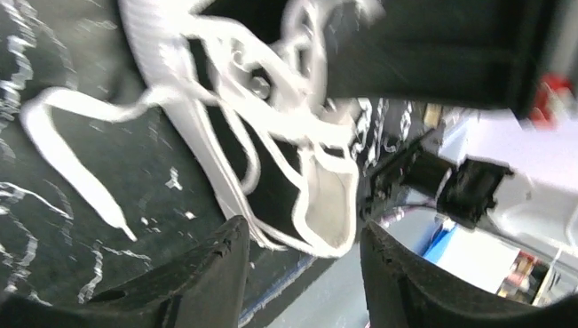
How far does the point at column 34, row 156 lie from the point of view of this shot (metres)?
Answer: 0.182 m.
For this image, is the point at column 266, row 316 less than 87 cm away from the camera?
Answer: Yes.
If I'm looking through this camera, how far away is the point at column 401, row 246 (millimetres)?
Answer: 107 mm.
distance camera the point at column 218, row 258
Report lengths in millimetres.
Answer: 98 mm.
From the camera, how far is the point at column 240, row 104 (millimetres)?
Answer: 194 mm.
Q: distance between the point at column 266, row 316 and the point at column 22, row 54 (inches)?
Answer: 13.9 in.
